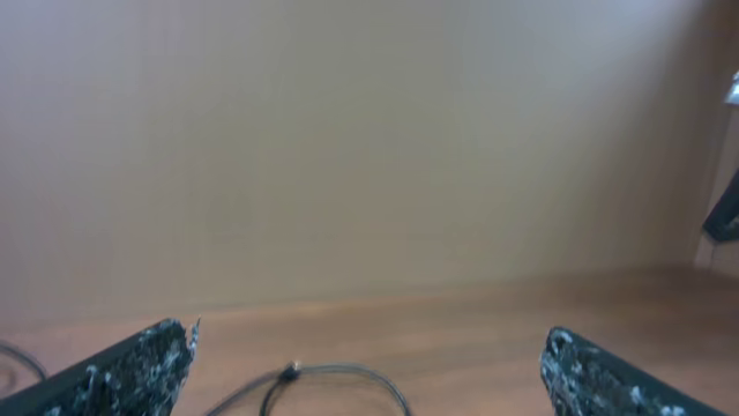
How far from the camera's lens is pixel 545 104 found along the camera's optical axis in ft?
2.317

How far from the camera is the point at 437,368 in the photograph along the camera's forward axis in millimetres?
485

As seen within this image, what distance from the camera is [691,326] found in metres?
0.609

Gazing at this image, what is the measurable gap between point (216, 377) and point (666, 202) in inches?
38.33

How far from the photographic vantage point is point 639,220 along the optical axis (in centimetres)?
83.3

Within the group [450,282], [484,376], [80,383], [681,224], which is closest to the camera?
[80,383]

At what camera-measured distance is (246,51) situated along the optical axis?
55.1 cm

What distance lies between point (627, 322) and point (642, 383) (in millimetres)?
682

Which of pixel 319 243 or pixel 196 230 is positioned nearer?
pixel 196 230

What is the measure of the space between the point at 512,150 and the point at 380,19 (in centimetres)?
33.8

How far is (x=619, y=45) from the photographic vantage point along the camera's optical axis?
0.721m

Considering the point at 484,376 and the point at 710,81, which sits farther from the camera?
the point at 710,81

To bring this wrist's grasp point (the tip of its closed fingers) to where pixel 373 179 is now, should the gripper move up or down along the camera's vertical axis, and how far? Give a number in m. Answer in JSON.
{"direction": "up", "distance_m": 0.084}

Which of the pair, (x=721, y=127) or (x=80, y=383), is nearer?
(x=80, y=383)

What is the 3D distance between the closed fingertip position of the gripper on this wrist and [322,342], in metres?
0.473

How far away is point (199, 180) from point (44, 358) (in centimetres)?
30.1

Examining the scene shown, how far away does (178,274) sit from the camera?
596mm

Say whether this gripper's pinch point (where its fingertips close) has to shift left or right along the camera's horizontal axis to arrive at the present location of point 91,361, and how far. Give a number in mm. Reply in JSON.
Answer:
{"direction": "left", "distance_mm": 50}

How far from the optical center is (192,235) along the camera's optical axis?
588 millimetres

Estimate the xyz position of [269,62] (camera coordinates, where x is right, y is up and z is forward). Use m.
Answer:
(-0.152, 0.220, 0.563)

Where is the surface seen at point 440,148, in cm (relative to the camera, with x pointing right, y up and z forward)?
(12.5, 10.8, 66.8)

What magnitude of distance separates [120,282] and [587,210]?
880mm

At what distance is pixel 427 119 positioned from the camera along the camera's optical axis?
651mm

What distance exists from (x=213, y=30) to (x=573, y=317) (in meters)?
0.725

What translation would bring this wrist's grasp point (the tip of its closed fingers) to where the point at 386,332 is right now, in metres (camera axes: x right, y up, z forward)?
(0.025, -0.153, 0.473)

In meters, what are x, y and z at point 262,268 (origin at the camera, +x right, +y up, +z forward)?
(-0.181, -0.101, 0.630)

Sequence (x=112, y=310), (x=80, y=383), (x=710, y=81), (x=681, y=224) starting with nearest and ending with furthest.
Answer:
1. (x=80, y=383)
2. (x=112, y=310)
3. (x=710, y=81)
4. (x=681, y=224)
